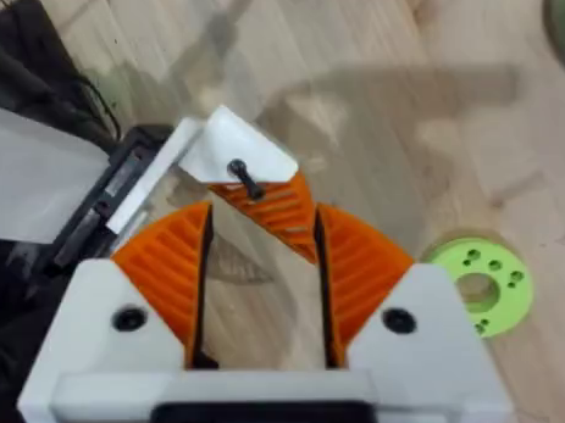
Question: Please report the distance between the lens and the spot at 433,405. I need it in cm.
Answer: about 9.7 cm

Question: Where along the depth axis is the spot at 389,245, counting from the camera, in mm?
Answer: about 146 mm

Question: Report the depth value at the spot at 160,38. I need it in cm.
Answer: about 38.6 cm

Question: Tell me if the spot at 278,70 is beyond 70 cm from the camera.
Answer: no

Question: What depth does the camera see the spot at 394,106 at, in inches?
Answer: about 14.7 in

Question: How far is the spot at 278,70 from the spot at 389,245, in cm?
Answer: about 27.0 cm

